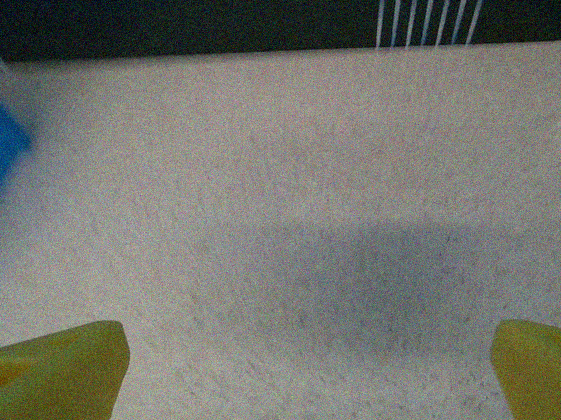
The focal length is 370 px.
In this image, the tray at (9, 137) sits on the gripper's left.
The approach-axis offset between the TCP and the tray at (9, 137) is 28.4 cm.
